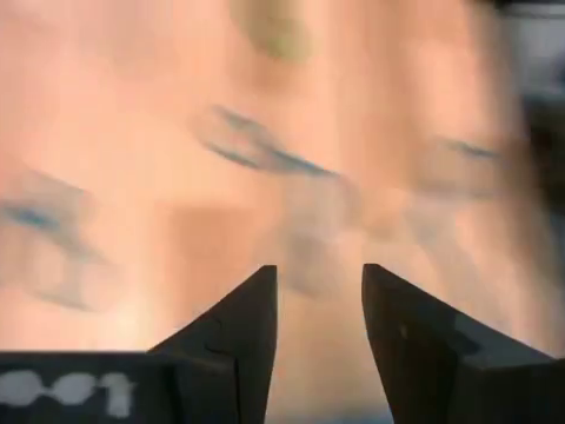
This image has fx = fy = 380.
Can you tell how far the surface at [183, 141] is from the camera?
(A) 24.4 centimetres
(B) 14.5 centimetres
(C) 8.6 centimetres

(A) 24.4 centimetres

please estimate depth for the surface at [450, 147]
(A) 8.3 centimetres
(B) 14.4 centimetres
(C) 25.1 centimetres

(C) 25.1 centimetres

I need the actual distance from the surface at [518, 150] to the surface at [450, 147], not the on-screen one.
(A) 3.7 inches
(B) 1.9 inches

(B) 1.9 inches

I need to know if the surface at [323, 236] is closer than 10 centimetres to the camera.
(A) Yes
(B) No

(B) No

